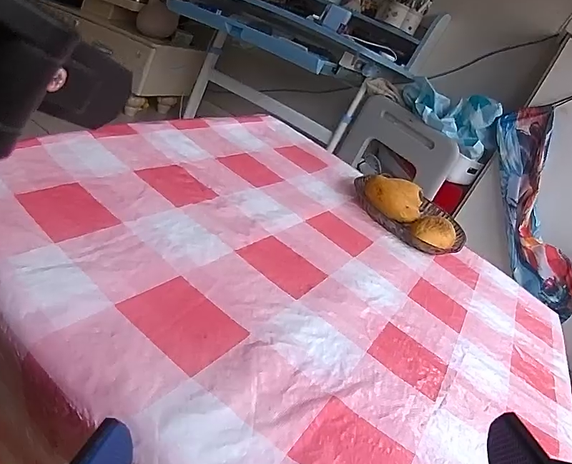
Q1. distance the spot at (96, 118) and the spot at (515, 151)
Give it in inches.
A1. 49.2

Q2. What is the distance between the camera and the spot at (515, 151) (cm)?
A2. 112.0

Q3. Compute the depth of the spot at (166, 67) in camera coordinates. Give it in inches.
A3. 61.0

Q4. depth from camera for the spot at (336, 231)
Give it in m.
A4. 0.409

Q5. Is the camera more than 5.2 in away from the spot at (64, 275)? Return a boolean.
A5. True

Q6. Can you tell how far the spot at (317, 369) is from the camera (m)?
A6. 0.238

